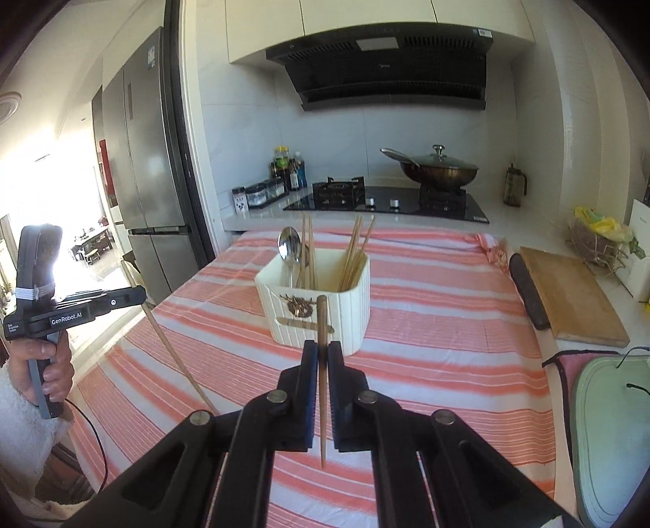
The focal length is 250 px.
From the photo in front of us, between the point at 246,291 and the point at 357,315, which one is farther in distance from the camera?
the point at 246,291

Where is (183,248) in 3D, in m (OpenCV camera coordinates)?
(-0.673, -0.156, 1.083)

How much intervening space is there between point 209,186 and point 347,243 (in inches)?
23.39

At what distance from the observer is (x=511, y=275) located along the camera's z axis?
47.3 centimetres

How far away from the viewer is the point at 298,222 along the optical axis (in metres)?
0.818

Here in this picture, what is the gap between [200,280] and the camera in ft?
2.133

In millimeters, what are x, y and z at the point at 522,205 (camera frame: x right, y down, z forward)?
(898, -333, 802)

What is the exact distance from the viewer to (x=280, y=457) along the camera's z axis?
0.246m

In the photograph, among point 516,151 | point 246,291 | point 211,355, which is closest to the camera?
point 211,355

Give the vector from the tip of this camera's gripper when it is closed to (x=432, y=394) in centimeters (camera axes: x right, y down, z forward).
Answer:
(15.5, 12.3, 16.8)

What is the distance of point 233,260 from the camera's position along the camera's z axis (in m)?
0.733

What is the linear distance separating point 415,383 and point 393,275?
0.961 ft

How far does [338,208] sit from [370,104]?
0.642 m

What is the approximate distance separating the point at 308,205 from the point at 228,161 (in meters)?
0.406

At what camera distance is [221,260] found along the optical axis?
0.754 metres

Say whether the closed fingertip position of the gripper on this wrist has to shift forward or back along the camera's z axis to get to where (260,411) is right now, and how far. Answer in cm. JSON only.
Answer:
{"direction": "back", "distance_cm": 6.0}

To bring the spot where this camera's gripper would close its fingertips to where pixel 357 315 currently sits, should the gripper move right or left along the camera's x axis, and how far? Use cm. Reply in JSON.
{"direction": "right", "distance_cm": 5.2}

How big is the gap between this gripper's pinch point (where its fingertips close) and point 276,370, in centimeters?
27.4

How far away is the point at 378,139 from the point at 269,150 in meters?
0.563

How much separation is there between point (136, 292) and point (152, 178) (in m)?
1.078

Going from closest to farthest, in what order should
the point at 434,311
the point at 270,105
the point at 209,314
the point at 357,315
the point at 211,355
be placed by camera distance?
the point at 357,315 < the point at 211,355 < the point at 434,311 < the point at 209,314 < the point at 270,105

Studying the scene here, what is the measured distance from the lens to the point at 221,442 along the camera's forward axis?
6.1 centimetres

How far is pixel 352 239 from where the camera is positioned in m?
0.419

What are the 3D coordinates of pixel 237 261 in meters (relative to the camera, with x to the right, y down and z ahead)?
(-0.250, -0.057, 0.723)

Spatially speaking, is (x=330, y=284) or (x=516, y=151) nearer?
(x=330, y=284)

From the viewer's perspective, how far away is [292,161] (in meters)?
1.198

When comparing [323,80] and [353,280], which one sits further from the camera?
[323,80]
